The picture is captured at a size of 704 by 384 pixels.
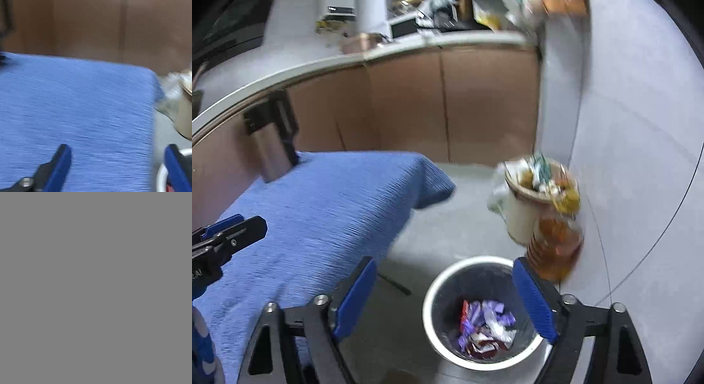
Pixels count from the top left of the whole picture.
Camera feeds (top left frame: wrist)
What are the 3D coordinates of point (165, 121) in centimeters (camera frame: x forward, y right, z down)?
(89.8, 37.2, 13.7)

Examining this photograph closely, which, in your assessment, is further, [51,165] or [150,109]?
[150,109]

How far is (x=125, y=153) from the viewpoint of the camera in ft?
0.757

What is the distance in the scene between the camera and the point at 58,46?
3.836ft

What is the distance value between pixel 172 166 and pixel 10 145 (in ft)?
0.781

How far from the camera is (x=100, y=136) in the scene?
0.839 ft

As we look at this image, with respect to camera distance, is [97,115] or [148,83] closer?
[97,115]

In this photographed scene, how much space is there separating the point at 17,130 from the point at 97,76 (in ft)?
0.684

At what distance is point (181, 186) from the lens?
76 mm

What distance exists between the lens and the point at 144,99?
322 mm

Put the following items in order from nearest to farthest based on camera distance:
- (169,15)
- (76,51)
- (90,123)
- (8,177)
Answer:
(8,177) → (90,123) → (169,15) → (76,51)

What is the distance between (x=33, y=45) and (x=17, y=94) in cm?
66.9

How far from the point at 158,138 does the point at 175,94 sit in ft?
0.781

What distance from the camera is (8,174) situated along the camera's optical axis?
0.671 ft

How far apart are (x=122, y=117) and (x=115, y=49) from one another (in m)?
0.853

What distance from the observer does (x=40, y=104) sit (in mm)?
321

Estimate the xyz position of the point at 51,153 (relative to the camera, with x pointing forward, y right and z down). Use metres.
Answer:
(0.235, -0.065, 0.080)

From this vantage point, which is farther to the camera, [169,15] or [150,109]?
[169,15]

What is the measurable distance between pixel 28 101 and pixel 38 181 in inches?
10.82

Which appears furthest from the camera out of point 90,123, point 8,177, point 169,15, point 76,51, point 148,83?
point 76,51

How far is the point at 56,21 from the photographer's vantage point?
1055mm

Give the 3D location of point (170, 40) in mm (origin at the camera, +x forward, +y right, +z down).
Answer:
(932, 427, -332)

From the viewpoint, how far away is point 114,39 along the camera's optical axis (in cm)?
103.2
